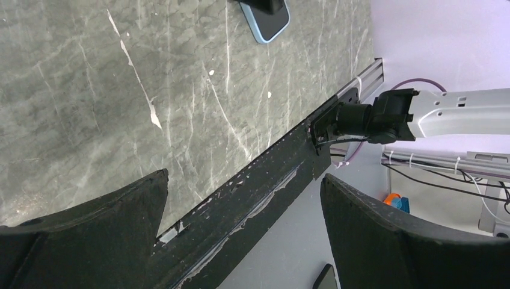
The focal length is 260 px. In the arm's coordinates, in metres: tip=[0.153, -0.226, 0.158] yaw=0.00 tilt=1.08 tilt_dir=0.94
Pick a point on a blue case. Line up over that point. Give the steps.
Blue case: pixel (250, 20)
Where the gripper would land: (134, 153)
Offset right in the image ≈ 0.144 m
Offset up in the image ≈ 0.159 m
Image right, in the arm's axes = (cos(yaw), sin(yaw)) = (cos(0.00), sin(0.00)) = (1.000, 0.000)
Image up, in the arm's axes = (-sin(yaw), cos(yaw)) = (0.000, 1.000)
Move = offset right × image right + offset up × image up = 0.144 × (1.000, 0.000) + 0.159 × (0.000, 1.000) = (0.144, 0.159) m
New position = tip + move = (0.153, -0.226) + (0.144, 0.159) = (0.297, -0.067) m
Distance to move = √(0.144² + 0.159²) = 0.215 m
Lined up before the move (within 0.02 m)? 0.215 ≥ 0.02, so no
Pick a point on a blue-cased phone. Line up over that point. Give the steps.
Blue-cased phone: pixel (268, 24)
Where the gripper would land: (134, 153)
Offset right in the image ≈ 0.171 m
Offset up in the image ≈ 0.161 m
Image right, in the arm's axes = (cos(yaw), sin(yaw)) = (cos(0.00), sin(0.00)) = (1.000, 0.000)
Image up, in the arm's axes = (-sin(yaw), cos(yaw)) = (0.000, 1.000)
Move = offset right × image right + offset up × image up = 0.171 × (1.000, 0.000) + 0.161 × (0.000, 1.000) = (0.171, 0.161) m
New position = tip + move = (0.153, -0.226) + (0.171, 0.161) = (0.324, -0.065) m
Distance to move = √(0.171² + 0.161²) = 0.235 m
Lined up before the move (within 0.02 m)? 0.235 ≥ 0.02, so no
